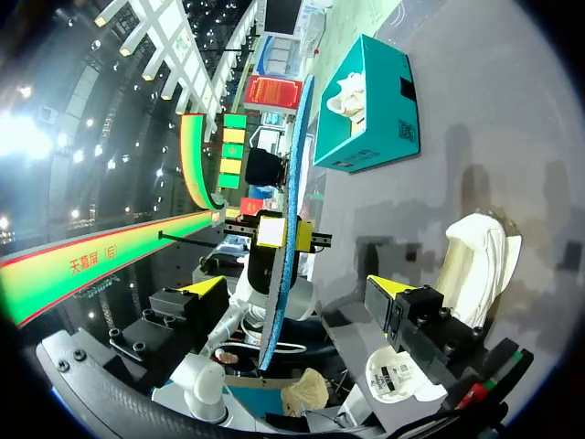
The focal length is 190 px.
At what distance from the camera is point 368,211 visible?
20.89 inches

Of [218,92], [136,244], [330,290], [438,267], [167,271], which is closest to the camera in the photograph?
[438,267]

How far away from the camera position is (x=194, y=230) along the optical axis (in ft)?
25.70

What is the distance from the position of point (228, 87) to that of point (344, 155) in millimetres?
9253

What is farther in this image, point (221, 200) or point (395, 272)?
point (221, 200)

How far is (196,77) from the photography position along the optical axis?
594.1cm

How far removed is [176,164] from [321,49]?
6.91 meters

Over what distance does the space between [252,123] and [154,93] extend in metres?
4.38

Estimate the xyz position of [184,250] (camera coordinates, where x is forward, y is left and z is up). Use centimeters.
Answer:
(694.8, 465.1, -163.5)

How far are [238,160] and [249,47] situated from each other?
18.503 ft

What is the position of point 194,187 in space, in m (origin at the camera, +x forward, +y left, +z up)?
(7.372, 4.336, 1.000)

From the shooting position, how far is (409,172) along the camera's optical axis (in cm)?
36.9

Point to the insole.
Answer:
(289, 229)

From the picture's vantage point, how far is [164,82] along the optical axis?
15.084ft

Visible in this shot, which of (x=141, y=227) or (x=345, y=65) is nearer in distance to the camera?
(x=345, y=65)

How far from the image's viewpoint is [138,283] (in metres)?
5.12

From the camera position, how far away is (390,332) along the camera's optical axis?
0.07m

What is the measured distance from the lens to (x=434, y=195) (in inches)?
11.45
